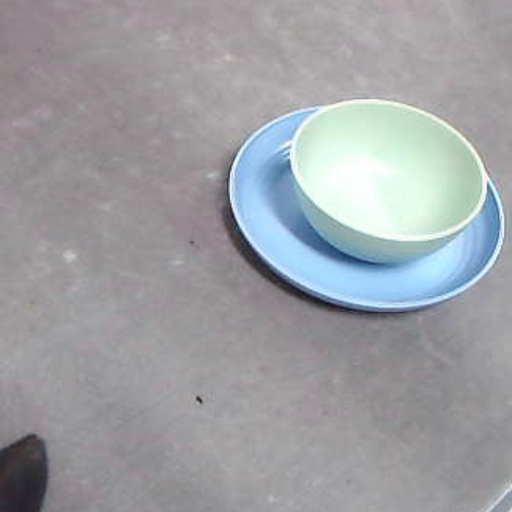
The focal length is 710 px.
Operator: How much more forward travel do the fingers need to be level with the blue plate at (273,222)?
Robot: 38.3 centimeters
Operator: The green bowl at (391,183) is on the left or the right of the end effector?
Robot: right
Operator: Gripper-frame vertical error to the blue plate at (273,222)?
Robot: down by 6.8 centimeters
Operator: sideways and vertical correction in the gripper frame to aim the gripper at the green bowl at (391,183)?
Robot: right by 5.8 centimeters; down by 5.1 centimeters
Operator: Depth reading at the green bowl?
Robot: 54.5 centimeters
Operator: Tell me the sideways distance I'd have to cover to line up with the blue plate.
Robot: left by 3.0 centimeters
